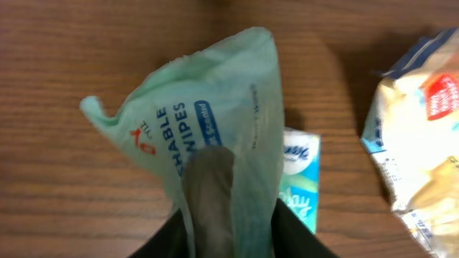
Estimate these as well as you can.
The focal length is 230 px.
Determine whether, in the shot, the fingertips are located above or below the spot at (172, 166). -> below
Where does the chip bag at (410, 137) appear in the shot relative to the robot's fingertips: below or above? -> above
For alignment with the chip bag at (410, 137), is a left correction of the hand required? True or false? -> false
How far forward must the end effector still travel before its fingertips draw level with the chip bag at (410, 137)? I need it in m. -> ~0.064 metres
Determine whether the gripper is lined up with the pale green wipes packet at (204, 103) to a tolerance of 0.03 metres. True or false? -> false
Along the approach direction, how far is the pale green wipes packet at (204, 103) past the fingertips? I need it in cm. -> ~1.1 centimetres
